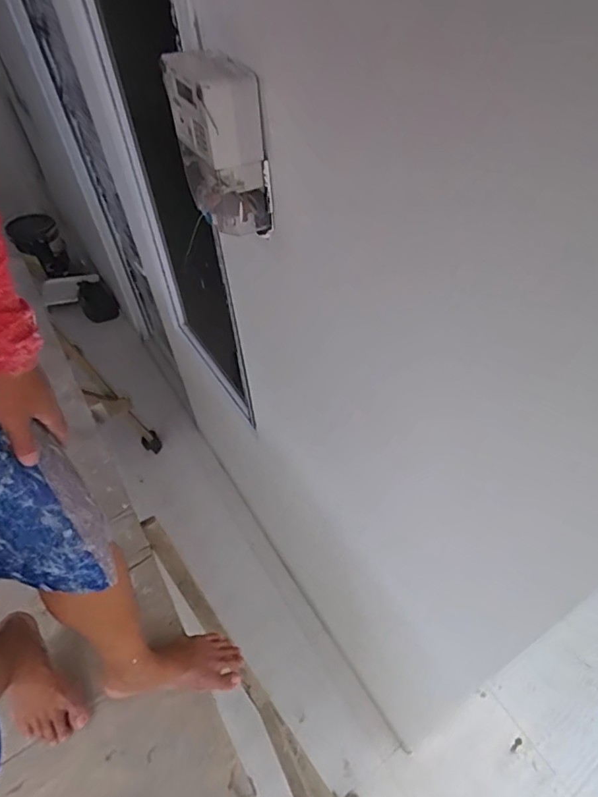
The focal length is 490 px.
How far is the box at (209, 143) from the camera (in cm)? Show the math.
Opposite edges: (206, 51), (232, 235)
Real size ≈ 27.7 cm
Apparent size = √((232 - 206)² + (235 - 51)²) = 186 px
Distance from the camera = focal length · real size / apparent size = 490 · 27.7 / 186 = 73.0 cm
